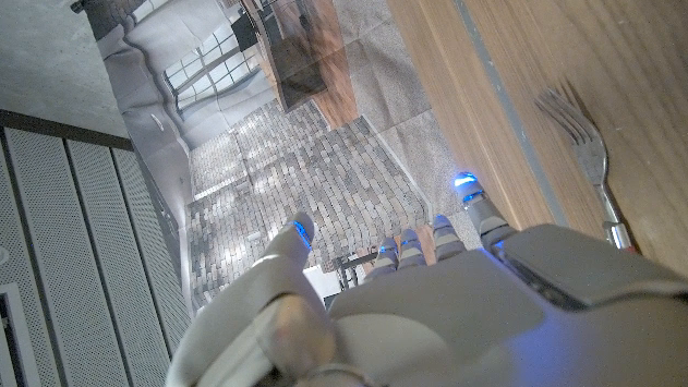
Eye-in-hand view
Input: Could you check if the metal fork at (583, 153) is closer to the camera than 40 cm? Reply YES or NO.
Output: YES.
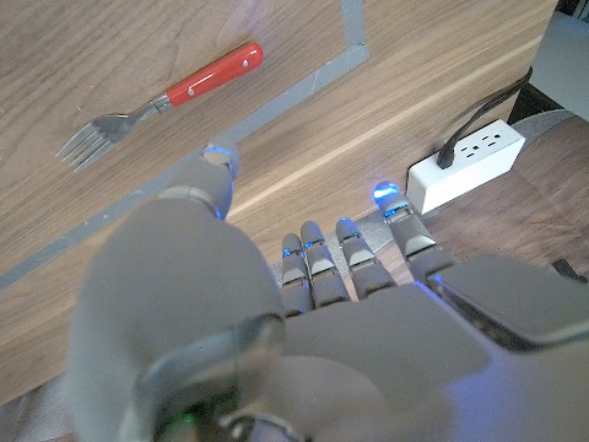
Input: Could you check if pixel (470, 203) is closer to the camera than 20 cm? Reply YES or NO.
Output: NO.
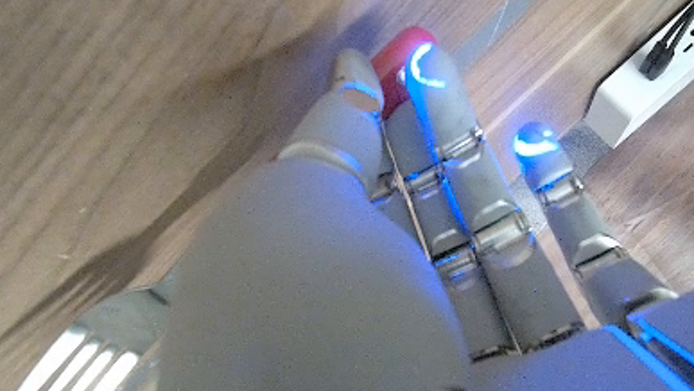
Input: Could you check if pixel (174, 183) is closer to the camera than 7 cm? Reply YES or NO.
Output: NO.
